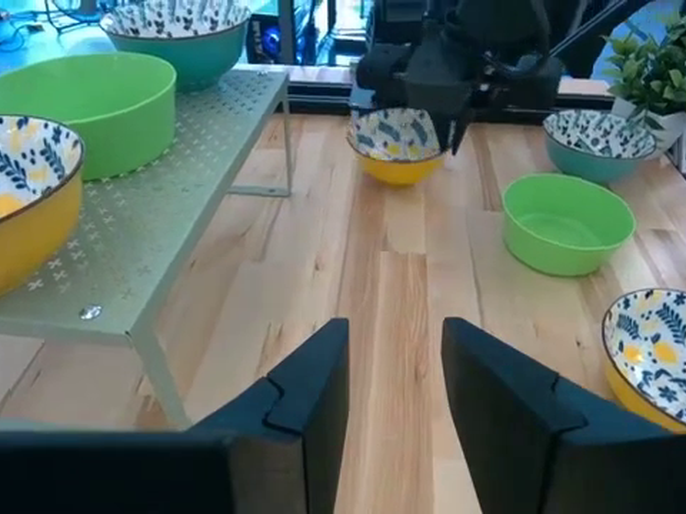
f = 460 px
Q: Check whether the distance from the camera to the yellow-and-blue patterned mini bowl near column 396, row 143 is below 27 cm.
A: No.
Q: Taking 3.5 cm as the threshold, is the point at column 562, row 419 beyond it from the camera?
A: Yes.
